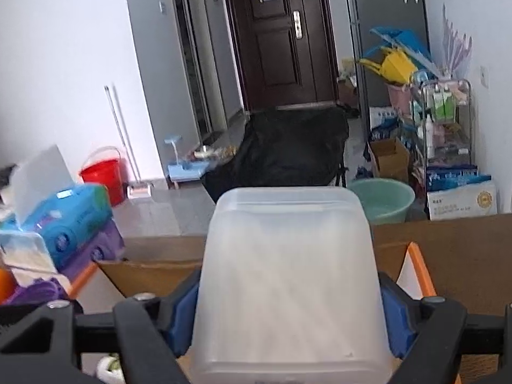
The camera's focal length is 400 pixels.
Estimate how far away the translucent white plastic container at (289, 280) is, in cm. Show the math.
True span ≈ 5.2 cm
Edges: (198, 293), (380, 292)
Span in pixels = sqrt((380 - 198)^2 + (293 - 292)^2) = 182 px
Depth = focal length * true span / span in pixels = 400 * 5.2 / 182 = 11.4 cm
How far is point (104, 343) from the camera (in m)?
0.08
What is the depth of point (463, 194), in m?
1.54
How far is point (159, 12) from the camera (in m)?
2.85
